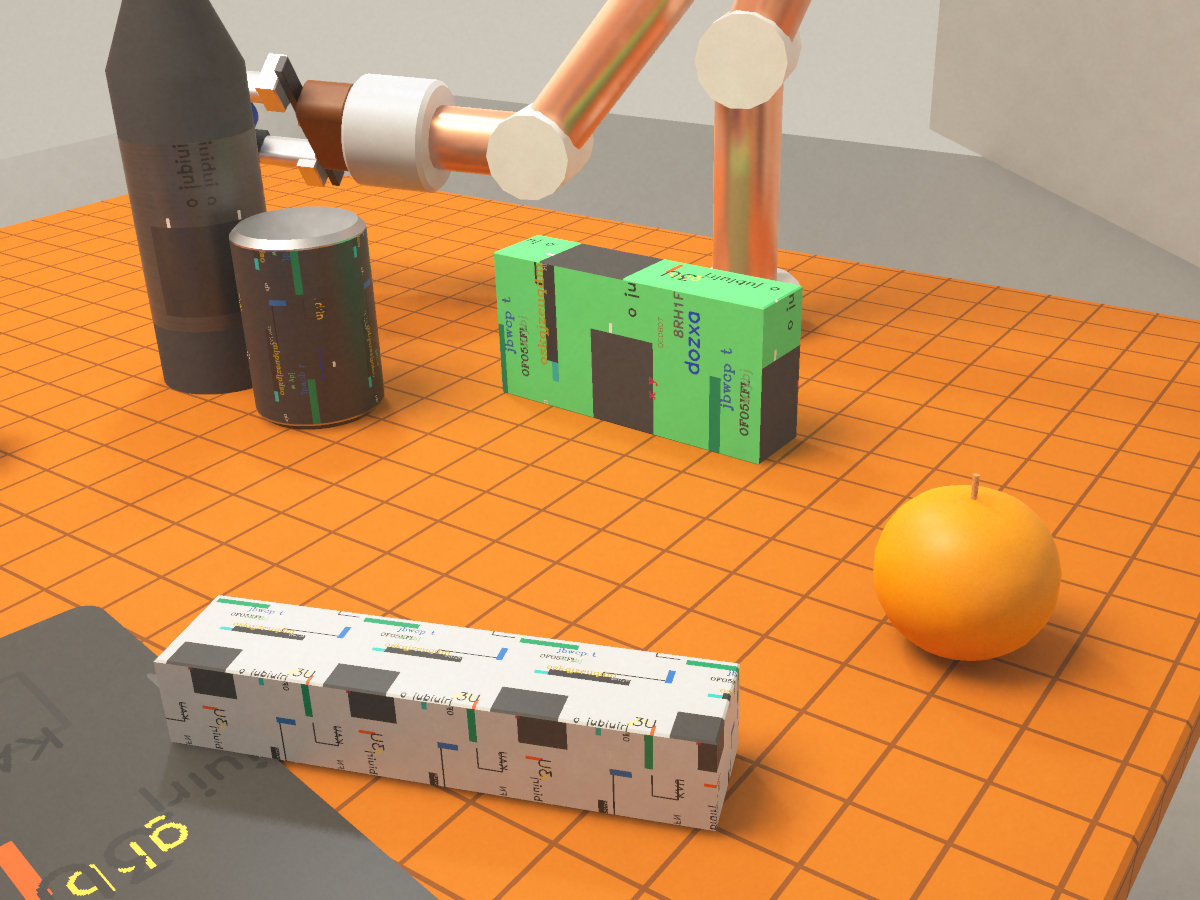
* **measured depth of the can at 308,315:** 69 cm
* **the point at 1117,312 depth estimate:** 85 cm
* **lens-to-box at 651,344 distance:** 68 cm
* **camera depth of the point at 334,107:** 83 cm
* **the point at 436,721/the point at 199,602 closer to camera:** the point at 436,721
* **measured distance the can at 308,315 to the point at 1117,312:** 53 cm
* **distance camera to the point at 168,305:** 75 cm
* **distance the point at 436,721 to the box at 651,344:** 30 cm
